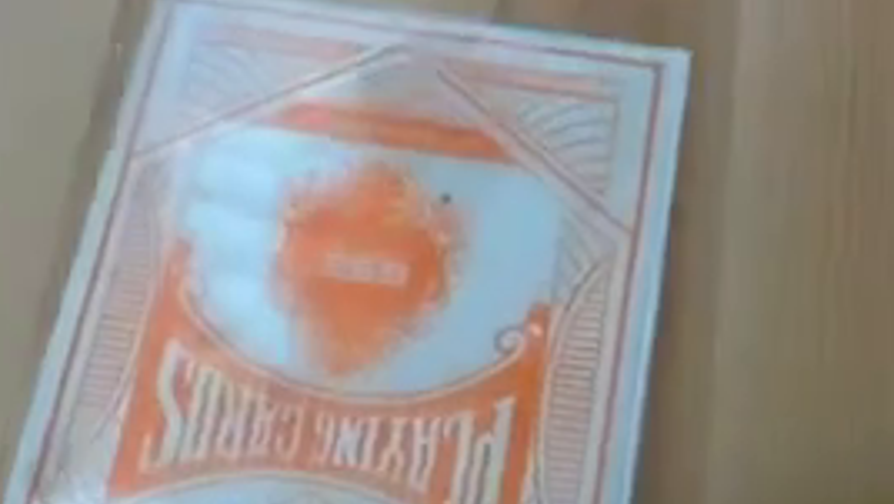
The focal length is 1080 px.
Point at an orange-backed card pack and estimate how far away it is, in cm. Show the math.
Pixel: (355, 412)
Edge pixels: (45, 354), (635, 440)
Apparent size = sqrt((635 - 45)^2 + (440 - 354)^2) = 596 px
True size ≈ 7.5 cm
Distance = focal length * true size / apparent size = 1080 * 7.5 / 596 = 13.6 cm
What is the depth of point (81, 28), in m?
0.15
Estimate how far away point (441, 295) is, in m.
0.14
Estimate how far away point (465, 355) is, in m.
0.14
